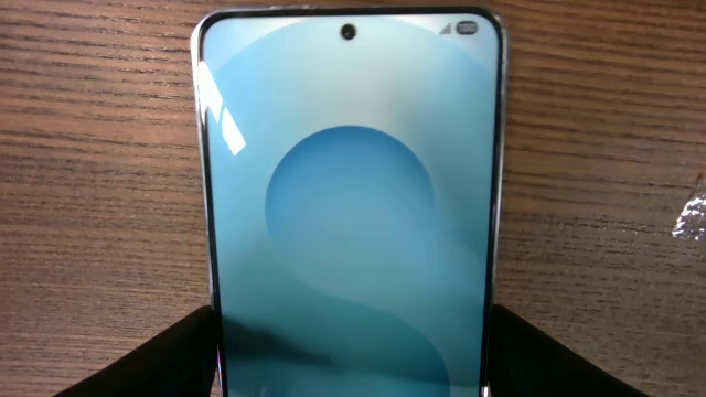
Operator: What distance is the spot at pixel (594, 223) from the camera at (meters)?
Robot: 0.094 m
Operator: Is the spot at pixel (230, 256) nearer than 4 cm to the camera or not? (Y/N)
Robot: N
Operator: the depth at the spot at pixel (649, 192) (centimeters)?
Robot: 9.3 cm
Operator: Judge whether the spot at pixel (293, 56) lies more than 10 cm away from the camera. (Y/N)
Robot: N
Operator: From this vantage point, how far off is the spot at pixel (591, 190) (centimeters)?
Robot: 9.3 cm
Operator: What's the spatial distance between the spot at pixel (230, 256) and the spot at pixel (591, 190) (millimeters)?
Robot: 94 mm
